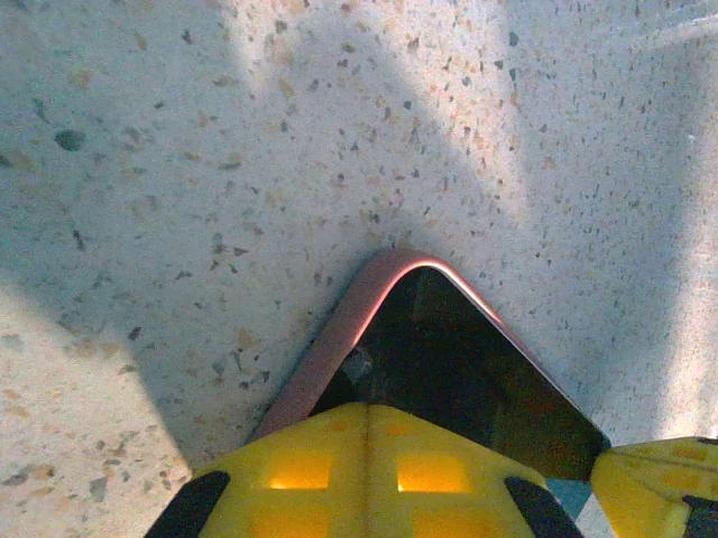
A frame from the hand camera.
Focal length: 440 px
- Which of the spot at (553,72) and the spot at (294,242) is at the front, depth-wise?
= spot at (294,242)
- Give me the depth of the spot at (394,63). I need it in inches. Number only.
= 3.8
- Distance of the spot at (168,259) from the lens? I need it in inches. Number only.
= 2.9
- Now find how far the spot at (294,242) is from the spot at (394,63). I need it in inches. Number only.
= 1.8
- For the log: distance between the spot at (348,356) and the spot at (49,139)? I need it in inches. Number only.
= 2.5
- How far apart are the spot at (168,259) and the spot at (553,72) in real space, point to point? I need it in inches. Number only.
= 4.9
